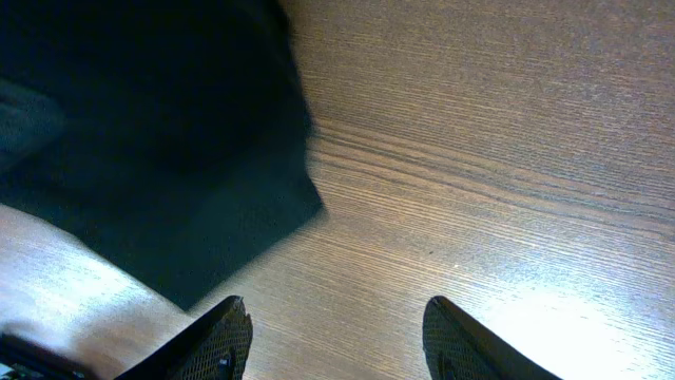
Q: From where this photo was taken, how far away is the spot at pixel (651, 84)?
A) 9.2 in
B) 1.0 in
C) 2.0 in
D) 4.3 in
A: A
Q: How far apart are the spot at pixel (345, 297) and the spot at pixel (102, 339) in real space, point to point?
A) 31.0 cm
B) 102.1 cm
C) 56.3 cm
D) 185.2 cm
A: A
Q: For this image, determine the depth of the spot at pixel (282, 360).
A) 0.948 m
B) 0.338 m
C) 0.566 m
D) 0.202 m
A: B
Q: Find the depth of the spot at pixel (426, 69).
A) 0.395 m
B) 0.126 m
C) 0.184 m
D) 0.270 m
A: D
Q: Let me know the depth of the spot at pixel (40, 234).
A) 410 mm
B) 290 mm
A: A
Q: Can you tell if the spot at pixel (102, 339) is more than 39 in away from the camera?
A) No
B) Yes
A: A
